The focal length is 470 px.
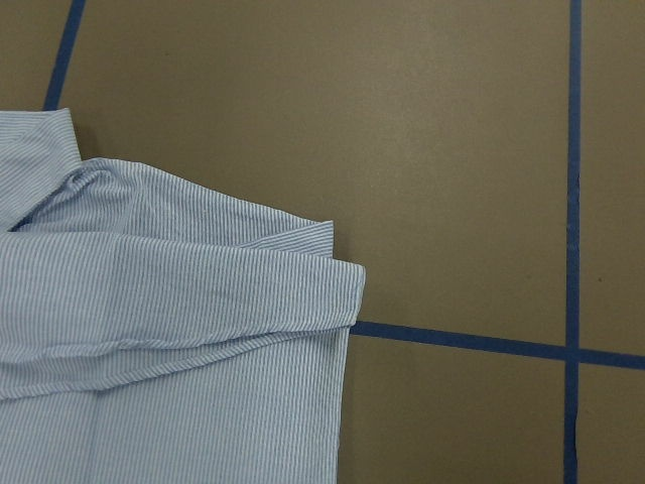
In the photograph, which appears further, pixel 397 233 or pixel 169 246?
pixel 397 233

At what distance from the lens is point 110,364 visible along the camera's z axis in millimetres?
286

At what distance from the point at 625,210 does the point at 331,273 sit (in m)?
0.238

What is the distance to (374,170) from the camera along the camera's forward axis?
0.349 meters

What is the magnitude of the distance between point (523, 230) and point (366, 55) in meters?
0.181

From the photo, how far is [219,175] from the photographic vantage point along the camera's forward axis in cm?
33.8

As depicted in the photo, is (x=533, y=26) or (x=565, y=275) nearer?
(x=565, y=275)

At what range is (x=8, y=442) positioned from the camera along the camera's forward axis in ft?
0.917

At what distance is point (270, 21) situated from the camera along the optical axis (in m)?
0.367

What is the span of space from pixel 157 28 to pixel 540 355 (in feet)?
1.223

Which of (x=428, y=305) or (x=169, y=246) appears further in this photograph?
(x=428, y=305)

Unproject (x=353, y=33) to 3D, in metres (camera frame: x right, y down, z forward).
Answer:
(0.023, -0.165, 0.372)

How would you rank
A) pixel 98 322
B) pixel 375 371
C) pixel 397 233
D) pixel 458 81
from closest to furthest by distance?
pixel 98 322
pixel 375 371
pixel 397 233
pixel 458 81

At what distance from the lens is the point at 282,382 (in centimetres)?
30.9

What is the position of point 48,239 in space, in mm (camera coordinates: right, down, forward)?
(-171, -1, 289)

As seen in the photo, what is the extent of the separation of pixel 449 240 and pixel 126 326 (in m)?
0.229

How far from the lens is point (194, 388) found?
301 millimetres

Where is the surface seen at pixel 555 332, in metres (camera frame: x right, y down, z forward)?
(0.166, 0.066, 0.334)

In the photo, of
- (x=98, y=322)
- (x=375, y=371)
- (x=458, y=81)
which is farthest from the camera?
(x=458, y=81)

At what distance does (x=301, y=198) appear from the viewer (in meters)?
0.341

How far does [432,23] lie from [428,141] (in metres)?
0.104

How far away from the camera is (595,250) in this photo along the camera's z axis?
0.350 m

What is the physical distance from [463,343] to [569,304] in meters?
0.087
